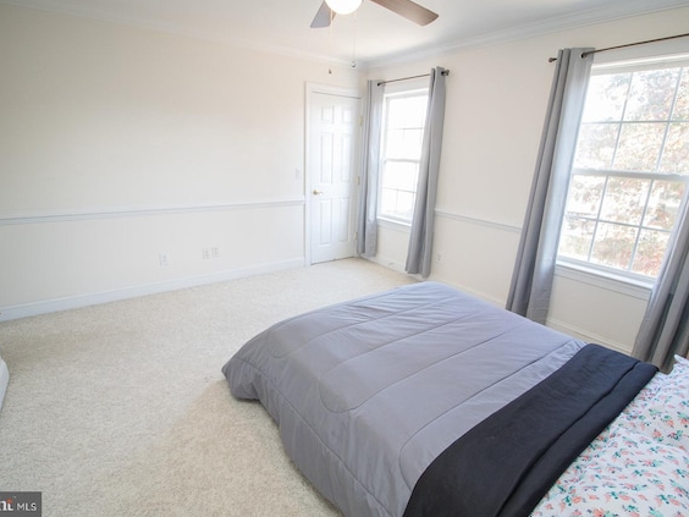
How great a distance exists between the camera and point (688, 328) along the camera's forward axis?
87.2 inches

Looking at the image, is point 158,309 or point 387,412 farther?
point 158,309

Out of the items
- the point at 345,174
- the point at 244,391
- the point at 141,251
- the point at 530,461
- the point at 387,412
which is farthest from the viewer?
the point at 345,174

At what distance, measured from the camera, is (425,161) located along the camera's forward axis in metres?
3.76

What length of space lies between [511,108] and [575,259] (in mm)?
1408

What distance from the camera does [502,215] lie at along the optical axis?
3.27 meters

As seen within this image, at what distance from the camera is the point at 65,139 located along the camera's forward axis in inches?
115

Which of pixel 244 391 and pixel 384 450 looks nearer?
pixel 384 450

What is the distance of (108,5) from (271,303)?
9.04ft

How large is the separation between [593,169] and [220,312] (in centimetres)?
329

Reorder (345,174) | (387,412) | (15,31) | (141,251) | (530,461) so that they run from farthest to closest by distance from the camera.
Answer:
1. (345,174)
2. (141,251)
3. (15,31)
4. (387,412)
5. (530,461)

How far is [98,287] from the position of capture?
3.29 meters

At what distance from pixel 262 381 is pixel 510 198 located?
263 cm

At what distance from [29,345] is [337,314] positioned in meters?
2.35

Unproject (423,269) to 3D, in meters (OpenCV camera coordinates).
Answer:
(0.89, 0.12, 3.99)

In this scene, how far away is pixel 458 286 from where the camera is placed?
12.4 feet

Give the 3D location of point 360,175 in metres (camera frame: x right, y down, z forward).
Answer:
(0.22, -1.08, 4.62)

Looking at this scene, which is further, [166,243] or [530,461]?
[166,243]

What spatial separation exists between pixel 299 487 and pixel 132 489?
0.73 meters

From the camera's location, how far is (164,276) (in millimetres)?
3606

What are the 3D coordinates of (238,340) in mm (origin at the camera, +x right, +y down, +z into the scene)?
(-830, 644, 2796)

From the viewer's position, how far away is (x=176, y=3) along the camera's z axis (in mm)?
2672

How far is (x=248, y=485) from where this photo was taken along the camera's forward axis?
1.60m
